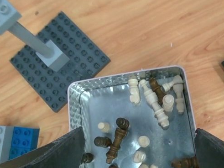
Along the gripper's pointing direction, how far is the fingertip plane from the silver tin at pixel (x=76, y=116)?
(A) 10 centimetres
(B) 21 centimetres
(A) 10 centimetres

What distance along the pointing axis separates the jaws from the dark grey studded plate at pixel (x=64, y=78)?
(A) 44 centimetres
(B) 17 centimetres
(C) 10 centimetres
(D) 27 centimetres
(B) 17 centimetres

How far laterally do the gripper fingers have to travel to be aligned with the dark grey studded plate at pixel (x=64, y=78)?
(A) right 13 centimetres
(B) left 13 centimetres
(B) left 13 centimetres

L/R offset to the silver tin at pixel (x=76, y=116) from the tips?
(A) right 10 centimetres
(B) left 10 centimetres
(B) left 10 centimetres

